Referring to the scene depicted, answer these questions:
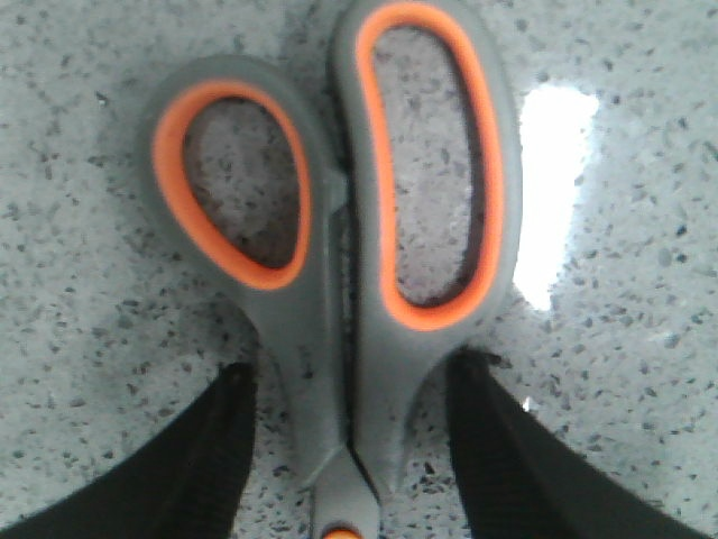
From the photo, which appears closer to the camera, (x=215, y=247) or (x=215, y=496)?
(x=215, y=496)

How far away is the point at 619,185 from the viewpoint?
0.115 meters

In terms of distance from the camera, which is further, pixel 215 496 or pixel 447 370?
pixel 447 370

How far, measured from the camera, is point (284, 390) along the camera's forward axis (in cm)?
12.1

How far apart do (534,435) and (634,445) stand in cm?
5.1

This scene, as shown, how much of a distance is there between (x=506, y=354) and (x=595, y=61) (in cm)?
6.3

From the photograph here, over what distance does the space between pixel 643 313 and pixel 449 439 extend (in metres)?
0.049

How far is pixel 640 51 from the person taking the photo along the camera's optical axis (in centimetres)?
11.0

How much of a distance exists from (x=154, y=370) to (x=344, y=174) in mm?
63

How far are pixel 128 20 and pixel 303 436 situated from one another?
0.314 ft

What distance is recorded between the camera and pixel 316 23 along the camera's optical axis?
0.374 feet

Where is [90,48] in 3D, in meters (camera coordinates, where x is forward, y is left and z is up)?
(0.118, 0.057, 0.042)

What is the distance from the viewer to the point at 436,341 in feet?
0.378

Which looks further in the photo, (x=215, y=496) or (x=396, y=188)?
(x=396, y=188)

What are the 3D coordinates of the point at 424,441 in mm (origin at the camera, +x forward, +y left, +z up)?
(127, -15, -45)

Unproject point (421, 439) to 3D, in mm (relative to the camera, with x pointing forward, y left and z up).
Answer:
(127, -14, -44)

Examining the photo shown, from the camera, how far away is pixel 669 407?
121 mm

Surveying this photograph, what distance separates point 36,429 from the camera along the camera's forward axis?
13.2 cm

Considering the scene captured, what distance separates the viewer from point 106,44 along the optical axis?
11.7 centimetres

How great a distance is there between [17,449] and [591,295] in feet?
0.451

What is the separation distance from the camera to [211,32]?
0.379ft
